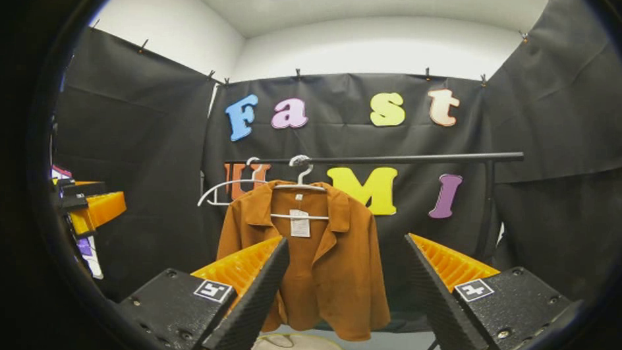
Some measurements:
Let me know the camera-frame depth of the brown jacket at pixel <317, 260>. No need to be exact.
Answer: roughly 0.57m
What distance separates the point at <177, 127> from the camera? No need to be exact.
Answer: roughly 1.16m
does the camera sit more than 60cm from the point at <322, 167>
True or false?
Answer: true
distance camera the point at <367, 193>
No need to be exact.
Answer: roughly 1.15m
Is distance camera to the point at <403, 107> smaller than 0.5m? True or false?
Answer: false
